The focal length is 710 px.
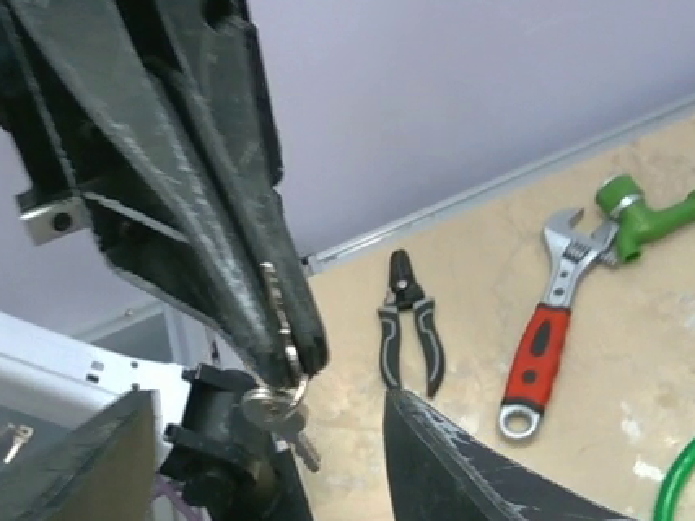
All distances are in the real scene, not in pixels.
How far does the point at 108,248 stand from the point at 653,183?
65.2cm

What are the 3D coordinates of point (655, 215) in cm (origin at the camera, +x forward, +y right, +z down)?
(66.7, 27.5, -4.0)

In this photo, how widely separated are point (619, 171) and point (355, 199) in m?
0.272

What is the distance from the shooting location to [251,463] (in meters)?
0.484

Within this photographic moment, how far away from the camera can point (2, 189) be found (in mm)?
652

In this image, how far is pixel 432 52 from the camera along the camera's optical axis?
715 millimetres

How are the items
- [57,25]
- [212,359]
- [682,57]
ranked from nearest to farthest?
[57,25]
[212,359]
[682,57]

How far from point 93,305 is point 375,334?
1.065 feet

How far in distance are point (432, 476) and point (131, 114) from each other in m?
0.094

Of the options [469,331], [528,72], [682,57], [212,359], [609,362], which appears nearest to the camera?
[609,362]

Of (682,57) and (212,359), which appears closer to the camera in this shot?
(212,359)

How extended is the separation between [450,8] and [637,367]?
36.5 cm

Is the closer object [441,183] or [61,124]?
[61,124]

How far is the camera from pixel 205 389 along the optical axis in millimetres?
493

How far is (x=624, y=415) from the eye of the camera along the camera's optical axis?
56.9 centimetres

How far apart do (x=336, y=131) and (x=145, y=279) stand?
1.886 feet

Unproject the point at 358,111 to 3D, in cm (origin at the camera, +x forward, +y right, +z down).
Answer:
(73.1, 1.0, -15.1)

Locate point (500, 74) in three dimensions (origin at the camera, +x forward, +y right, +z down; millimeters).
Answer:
(755, 155, -191)

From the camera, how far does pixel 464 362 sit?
25.08 inches

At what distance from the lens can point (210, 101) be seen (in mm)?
150

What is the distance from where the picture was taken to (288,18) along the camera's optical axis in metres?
0.645

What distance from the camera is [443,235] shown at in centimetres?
74.8
